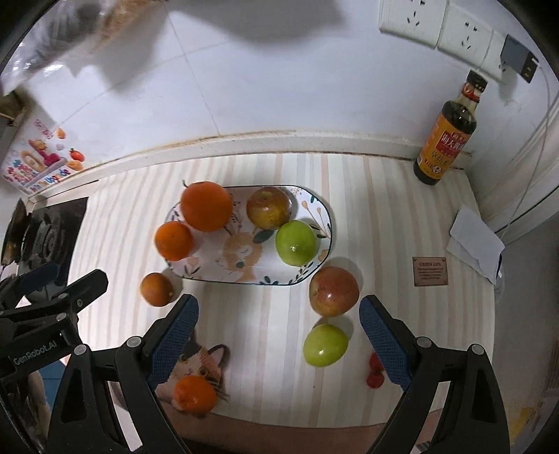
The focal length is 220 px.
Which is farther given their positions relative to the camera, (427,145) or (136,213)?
(136,213)

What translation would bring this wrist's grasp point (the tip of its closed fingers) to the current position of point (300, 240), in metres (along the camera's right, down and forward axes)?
(0.026, -0.033, 0.139)

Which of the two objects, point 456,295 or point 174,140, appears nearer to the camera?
point 456,295

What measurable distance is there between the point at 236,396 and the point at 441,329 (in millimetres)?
334

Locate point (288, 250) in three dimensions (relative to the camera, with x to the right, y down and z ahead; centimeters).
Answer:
(1.3, 1.7, 27.1)

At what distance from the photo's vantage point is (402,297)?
0.908ft

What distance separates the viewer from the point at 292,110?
310 mm

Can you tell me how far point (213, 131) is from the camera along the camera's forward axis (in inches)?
14.20

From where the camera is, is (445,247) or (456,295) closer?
(456,295)

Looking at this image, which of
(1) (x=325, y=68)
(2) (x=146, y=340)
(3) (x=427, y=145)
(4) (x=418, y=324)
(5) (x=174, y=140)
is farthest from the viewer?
(5) (x=174, y=140)

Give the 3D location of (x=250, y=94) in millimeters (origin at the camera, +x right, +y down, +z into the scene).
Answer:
(-43, -222, 280)

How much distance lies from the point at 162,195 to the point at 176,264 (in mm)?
168

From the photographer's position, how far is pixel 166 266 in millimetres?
336

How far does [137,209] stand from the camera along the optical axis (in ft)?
1.28

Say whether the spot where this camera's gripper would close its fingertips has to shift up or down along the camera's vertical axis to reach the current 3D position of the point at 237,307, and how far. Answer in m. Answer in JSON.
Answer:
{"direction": "down", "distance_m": 0.066}

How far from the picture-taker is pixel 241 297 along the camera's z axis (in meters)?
0.31

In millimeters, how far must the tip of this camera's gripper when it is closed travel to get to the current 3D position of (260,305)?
182

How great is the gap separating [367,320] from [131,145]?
528 mm

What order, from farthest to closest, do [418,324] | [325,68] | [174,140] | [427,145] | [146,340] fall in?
[174,140] > [427,145] > [418,324] > [325,68] > [146,340]

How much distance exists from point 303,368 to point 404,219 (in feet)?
0.93

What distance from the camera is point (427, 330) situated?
25.2 cm

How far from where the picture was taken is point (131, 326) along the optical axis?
0.993ft

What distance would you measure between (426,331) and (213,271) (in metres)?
0.34

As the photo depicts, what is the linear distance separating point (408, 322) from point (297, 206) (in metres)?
0.25

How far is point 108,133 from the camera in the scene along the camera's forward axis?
320mm

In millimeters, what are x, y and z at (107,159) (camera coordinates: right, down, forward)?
(-443, -203, 400)

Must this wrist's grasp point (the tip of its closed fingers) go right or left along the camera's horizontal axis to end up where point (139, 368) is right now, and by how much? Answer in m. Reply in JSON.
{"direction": "left", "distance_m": 0.049}
